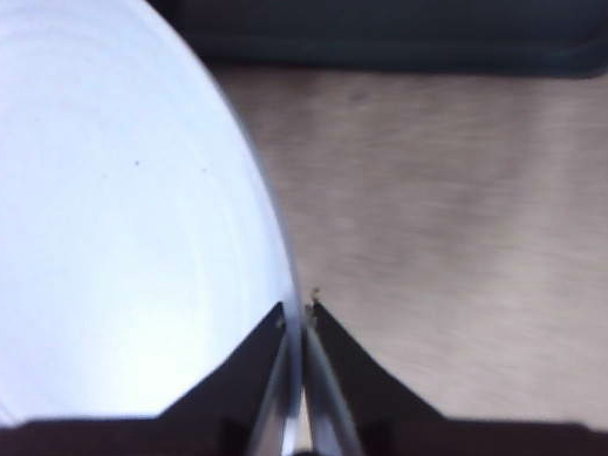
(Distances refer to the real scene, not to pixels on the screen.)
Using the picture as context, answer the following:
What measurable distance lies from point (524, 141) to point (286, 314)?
151 millimetres

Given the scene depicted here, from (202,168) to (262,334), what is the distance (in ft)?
0.182

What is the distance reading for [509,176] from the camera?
0.740 ft

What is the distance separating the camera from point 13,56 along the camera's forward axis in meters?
0.156

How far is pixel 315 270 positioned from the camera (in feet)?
0.854

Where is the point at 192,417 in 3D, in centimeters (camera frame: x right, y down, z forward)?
(-1.7, 2.8, 8.0)

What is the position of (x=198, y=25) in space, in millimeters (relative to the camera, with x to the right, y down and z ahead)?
(-56, -108, 280)

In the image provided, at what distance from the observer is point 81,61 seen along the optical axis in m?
0.147

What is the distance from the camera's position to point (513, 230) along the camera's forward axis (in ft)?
0.739

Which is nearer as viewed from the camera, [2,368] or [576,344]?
[2,368]

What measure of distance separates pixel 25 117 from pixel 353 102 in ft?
0.472

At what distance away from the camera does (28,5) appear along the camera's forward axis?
0.145m

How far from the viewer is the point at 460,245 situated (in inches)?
9.20

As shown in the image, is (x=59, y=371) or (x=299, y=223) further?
(x=299, y=223)

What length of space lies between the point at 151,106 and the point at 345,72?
0.436 ft

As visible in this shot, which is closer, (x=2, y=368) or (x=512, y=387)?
(x=2, y=368)

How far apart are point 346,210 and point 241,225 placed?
0.380 ft

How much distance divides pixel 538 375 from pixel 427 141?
0.110m

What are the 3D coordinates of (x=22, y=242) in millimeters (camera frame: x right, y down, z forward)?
(-94, 5, 177)

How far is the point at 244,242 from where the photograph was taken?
0.146m

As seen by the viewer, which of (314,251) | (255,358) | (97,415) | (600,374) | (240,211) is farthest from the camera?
(314,251)

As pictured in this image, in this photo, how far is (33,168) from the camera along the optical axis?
16.7 centimetres

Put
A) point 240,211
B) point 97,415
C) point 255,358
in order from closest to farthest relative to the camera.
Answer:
point 255,358 < point 240,211 < point 97,415
